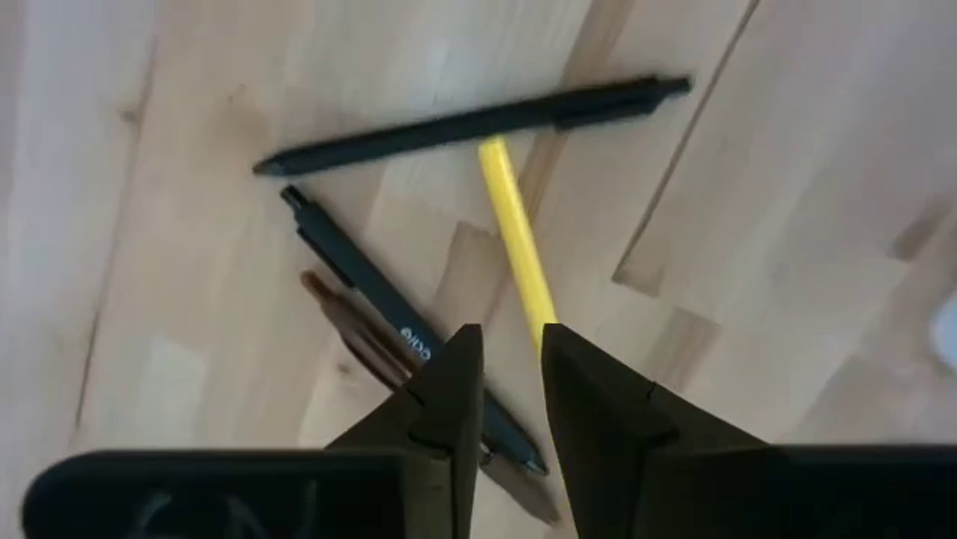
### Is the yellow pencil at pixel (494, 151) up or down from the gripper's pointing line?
up

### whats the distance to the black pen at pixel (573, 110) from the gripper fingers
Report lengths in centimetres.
~8.0 centimetres

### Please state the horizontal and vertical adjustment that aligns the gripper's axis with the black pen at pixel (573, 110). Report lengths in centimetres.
1.9 centimetres to the right / 4.9 centimetres up

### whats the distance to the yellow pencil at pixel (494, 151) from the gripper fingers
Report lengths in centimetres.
~7.2 centimetres

